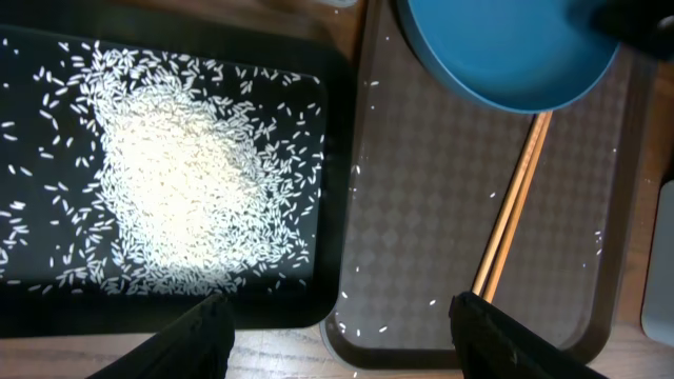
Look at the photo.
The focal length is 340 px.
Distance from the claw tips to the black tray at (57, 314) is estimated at eight inches.
